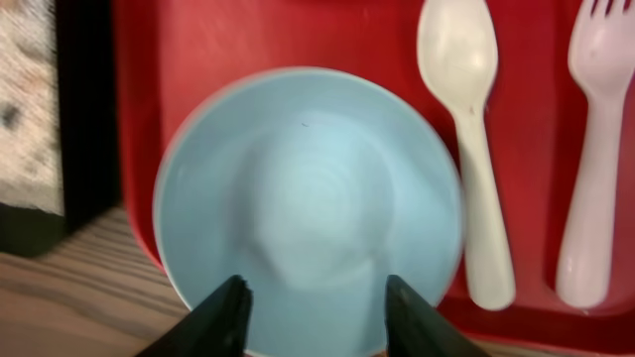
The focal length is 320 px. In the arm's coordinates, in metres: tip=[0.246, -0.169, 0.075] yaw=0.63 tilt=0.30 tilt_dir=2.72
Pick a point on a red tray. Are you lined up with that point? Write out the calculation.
Red tray: pixel (194, 44)
Spot straight below the gripper: (335, 225)
Gap right in the image ≈ -0.078 m
Gap up in the image ≈ 0.088 m
Image right, in the arm's axes = (cos(yaw), sin(yaw)) = (cos(0.63), sin(0.63)) = (0.808, 0.589)
Image up, in the arm's axes = (-sin(yaw), cos(yaw)) = (-0.589, 0.808)
Move = gap right × image right + gap up × image up = -0.078 × (0.808, 0.589) + 0.088 × (-0.589, 0.808) = (-0.115, 0.025) m
New position = tip + move = (0.246, -0.169) + (-0.115, 0.025) = (0.131, -0.144) m
Distance to move = √((-0.115)² + 0.025²) = 0.118 m
Lined up (within 0.02 m)? 0.118 ≥ 0.02, so no
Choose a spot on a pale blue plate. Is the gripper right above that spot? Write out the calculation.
Pale blue plate: pixel (308, 191)
Spot straight below the gripper: (335, 225)
Gap right in the image ≈ -0.013 m
Gap up in the image ≈ 0.016 m
Image right, in the arm's axes = (cos(yaw), sin(yaw)) = (cos(0.63), sin(0.63)) = (0.808, 0.589)
Image up, in the arm's axes = (-sin(yaw), cos(yaw)) = (-0.589, 0.808)
Move = gap right × image right + gap up × image up = -0.013 × (0.808, 0.589) + 0.016 × (-0.589, 0.808) = (-0.020, 0.005) m
New position = tip + move = (0.246, -0.169) + (-0.020, 0.005) = (0.226, -0.164) m
Distance to move = √((-0.020)² + 0.005²) = 0.021 m
Lined up (within 0.02 m)? 0.021 ≥ 0.02, so no
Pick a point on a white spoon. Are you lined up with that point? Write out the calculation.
White spoon: pixel (457, 51)
Spot straight below the gripper: (335, 225)
Gap right in the image ≈ 0.053 m
Gap up in the image ≈ 0.081 m
Image right, in the arm's axes = (cos(yaw), sin(yaw)) = (cos(0.63), sin(0.63)) = (0.808, 0.589)
Image up, in the arm's axes = (-sin(yaw), cos(yaw)) = (-0.589, 0.808)
Move = gap right × image right + gap up × image up = 0.053 × (0.808, 0.589) + 0.081 × (-0.589, 0.808) = (-0.005, 0.097) m
New position = tip + move = (0.246, -0.169) + (-0.005, 0.097) = (0.241, -0.072) m
Distance to move = √((-0.005)² + 0.097²) = 0.097 m
Lined up (within 0.02 m)? 0.097 ≥ 0.02, so no
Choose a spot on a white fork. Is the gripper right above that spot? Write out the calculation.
White fork: pixel (602, 39)
Spot straight below the gripper: (335, 225)
Gap right in the image ≈ 0.111 m
Gap up in the image ≈ 0.085 m
Image right, in the arm's axes = (cos(yaw), sin(yaw)) = (cos(0.63), sin(0.63)) = (0.808, 0.589)
Image up, in the arm's axes = (-sin(yaw), cos(yaw)) = (-0.589, 0.808)
Move = gap right × image right + gap up × image up = 0.111 × (0.808, 0.589) + 0.085 × (-0.589, 0.808) = (0.040, 0.134) m
New position = tip + move = (0.246, -0.169) + (0.040, 0.134) = (0.286, -0.035) m
Distance to move = √(0.040² + 0.134²) = 0.140 m
Lined up (within 0.02 m)? 0.140 ≥ 0.02, so no
